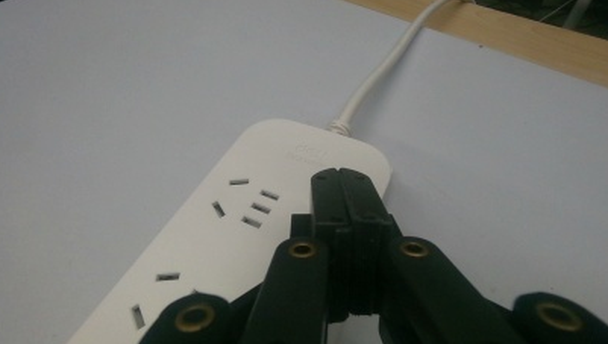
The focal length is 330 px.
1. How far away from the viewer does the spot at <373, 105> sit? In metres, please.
~0.20 m
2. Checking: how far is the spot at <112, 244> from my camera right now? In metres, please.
~0.15 m
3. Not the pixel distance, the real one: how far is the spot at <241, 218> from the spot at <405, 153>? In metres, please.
~0.10 m
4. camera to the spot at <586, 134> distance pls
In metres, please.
~0.18 m
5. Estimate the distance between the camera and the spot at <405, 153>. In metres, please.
~0.18 m
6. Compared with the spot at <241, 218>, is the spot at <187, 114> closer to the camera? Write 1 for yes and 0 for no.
0
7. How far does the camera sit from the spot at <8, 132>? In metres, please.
~0.21 m
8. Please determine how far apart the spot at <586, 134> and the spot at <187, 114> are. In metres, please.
~0.23 m
